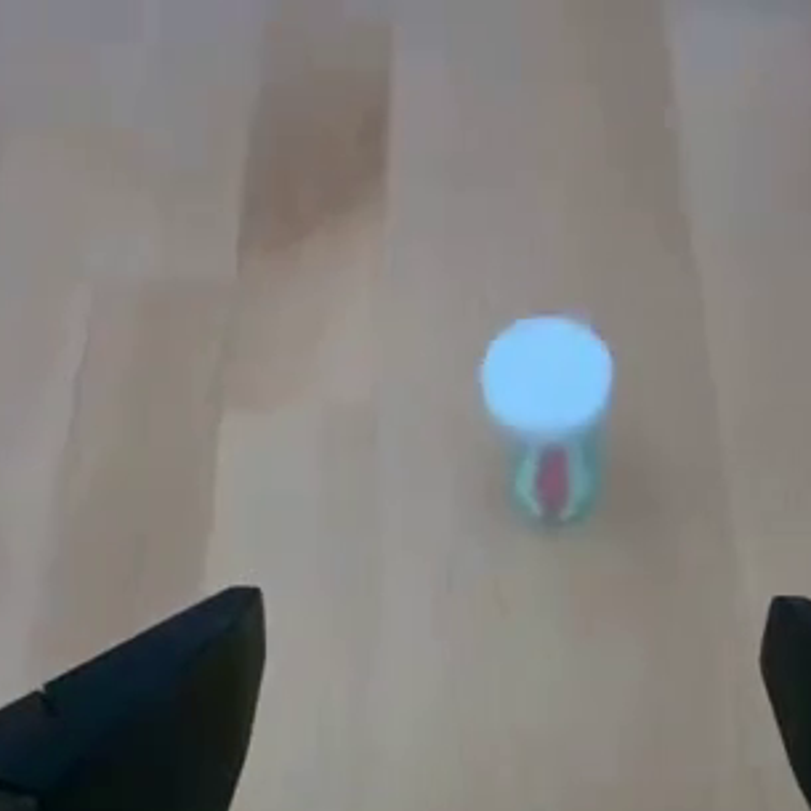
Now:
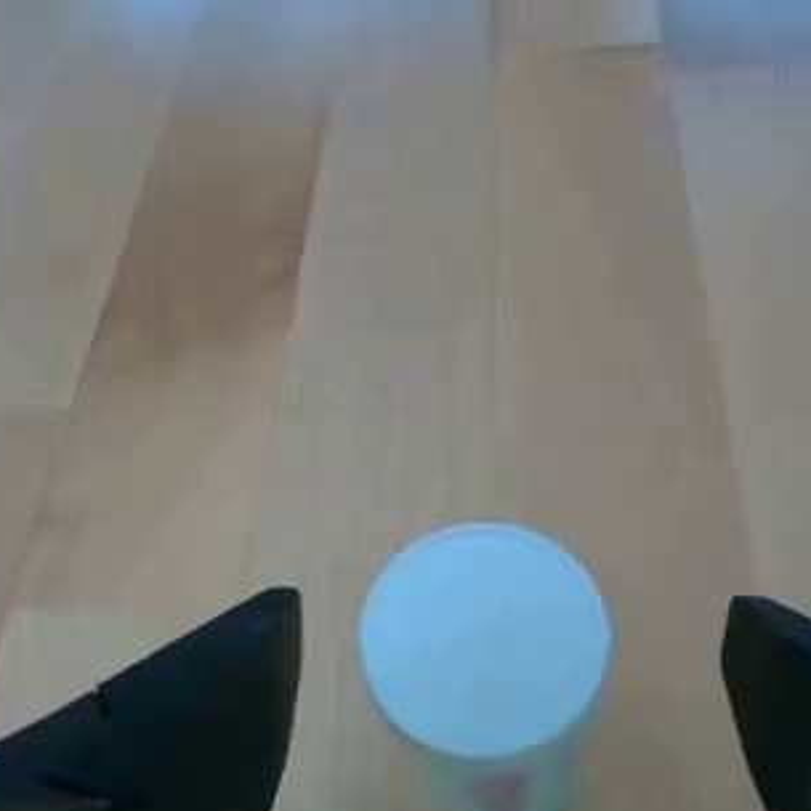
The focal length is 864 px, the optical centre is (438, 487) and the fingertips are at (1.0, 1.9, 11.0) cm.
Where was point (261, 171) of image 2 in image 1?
[347, 79]
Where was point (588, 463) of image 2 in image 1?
[601, 288]
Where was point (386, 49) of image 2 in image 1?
out of view
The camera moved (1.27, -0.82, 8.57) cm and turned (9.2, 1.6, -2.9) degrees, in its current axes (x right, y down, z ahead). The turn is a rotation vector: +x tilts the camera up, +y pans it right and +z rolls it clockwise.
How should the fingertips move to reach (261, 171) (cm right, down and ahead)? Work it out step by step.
Same point in image 1: (347, 79)
Lens distortion: small
With the camera's turn undone = (347, 79) rotated by (-9.2, -1.6, 2.9) degrees = (345, 233)
Shift in x = 345 - 261 = 84 px
Pixels from centre = 345 - 438 = -93 px
Depth = (focal length * move right - pixels from centre * move ahead) / shift = (864 * 1.27 - (-93) * 8.57) / 84 = (1097.28 - (-797.01)) / 84 = 1894.29 / 84 = 22.6 cm
Right of the camera = (x - centre x) * depth / focal length = (261 - 438) * 22.6 / 864 = -4.6 cm
Down from the camera = (y - centre y) * depth / focal length = (171 - 487) * 22.6 / 864 = -8.3 cm
From the fingertips = (right, down, depth) - fingertips = (-4.6, -8.3, 22.6) - (1.0, 1.9, 11.0) = (-5.6, -10.2, 11.6) cm
If I closed now, would that point be between the fingertips? no
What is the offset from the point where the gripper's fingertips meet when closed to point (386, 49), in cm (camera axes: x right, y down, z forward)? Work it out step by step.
Same point in image 1: out of view, so can't triangulate
Depth by eye ~ 25.6 cm
Right of the camera = (x - centre x) * depth / focal length = (386 - 438) * 25.6 / 864 = -1.5 cm
Down from the camera = (y - centre y) * depth / focal length = (49 - 487) * 25.6 / 864 = -13.0 cm
From the fingertips = (right, down, depth) - fingertips = (-1.5, -13.0, 25.6) - (1.0, 1.9, 11.0) = (-2.5, -14.9, 14.6) cm
If I closed now, would that point be between the fingertips? no
